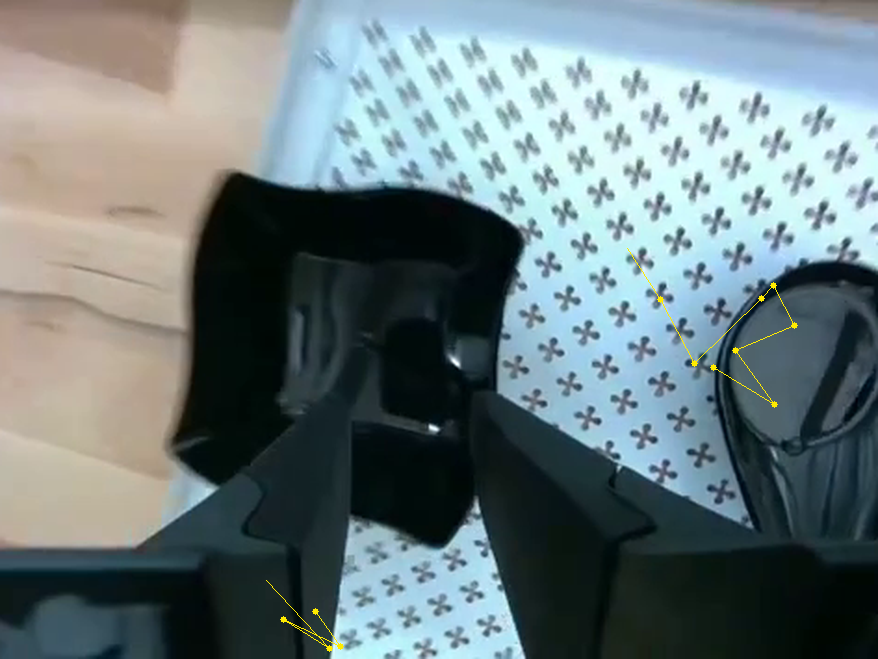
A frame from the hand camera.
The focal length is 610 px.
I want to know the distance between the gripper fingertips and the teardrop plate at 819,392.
The Euclidean distance from the gripper fingertips to the teardrop plate at 819,392 is 11.2 centimetres.
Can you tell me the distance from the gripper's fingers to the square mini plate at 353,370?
The straight-line distance between the gripper tips and the square mini plate at 353,370 is 7.6 centimetres.
